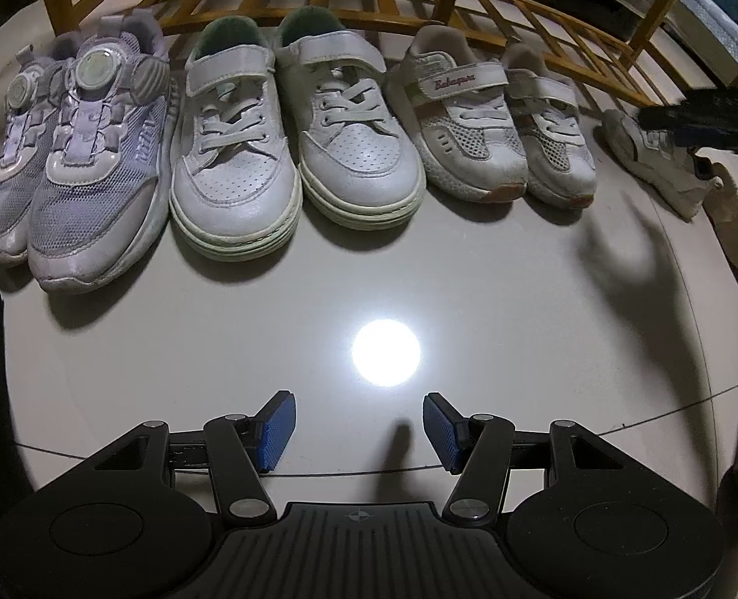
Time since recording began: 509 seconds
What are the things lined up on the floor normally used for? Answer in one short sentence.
They are worn on the feet for walking and to protect them.
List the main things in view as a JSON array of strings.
["lavender sneakers", "white sneakers with green lining", "small white sneakers with a strap", "white shoe at the right", "wooden rack", "pale tiled floor", "black gripper"]
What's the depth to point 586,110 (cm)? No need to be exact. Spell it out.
Thirty-four centimetres.
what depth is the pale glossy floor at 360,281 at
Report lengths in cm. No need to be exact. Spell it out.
Twenty-one centimetres.
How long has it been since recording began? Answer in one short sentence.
It has been 509 seconds since recording began.
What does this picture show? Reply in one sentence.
A black gripper with two fingers is held over a glossy, pale tiled floor, facing a row of light-coloured shoes in front of a wooden rack.
